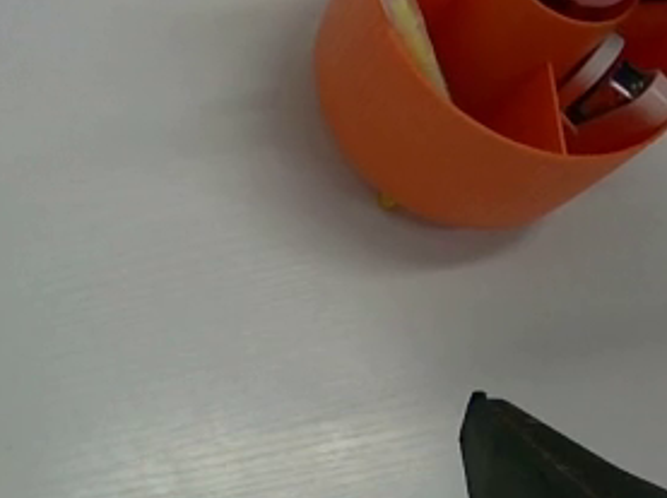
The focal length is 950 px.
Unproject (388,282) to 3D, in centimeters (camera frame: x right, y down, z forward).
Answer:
(2.4, 1.5, 42.3)

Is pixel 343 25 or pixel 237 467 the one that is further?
pixel 343 25

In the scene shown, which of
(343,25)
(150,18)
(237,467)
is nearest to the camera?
(237,467)

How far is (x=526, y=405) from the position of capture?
1.387 ft

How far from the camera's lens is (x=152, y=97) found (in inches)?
16.45

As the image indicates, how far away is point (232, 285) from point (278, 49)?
4.80 inches

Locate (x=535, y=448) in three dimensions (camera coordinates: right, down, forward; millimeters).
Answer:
(25, 25, 118)

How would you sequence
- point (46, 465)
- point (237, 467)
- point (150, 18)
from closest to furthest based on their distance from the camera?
1. point (46, 465)
2. point (237, 467)
3. point (150, 18)

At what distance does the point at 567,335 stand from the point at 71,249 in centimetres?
22.7

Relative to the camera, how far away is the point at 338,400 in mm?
394

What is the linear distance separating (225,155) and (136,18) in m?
0.077

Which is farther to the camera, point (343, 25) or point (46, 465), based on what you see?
point (343, 25)

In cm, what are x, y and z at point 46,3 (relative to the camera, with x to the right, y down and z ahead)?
(-12.8, -10.9, 41.7)

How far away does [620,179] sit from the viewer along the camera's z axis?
0.489 meters

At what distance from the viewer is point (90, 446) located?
35.2cm

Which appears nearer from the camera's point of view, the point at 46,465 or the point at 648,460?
the point at 46,465

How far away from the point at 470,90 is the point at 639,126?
70 mm

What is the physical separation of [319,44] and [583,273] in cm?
16.5

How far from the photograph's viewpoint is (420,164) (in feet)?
1.266

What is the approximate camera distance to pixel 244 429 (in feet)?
1.232

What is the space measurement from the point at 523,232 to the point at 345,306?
0.102 meters

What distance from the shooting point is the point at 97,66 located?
1.360 feet

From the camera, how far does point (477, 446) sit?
0.143m
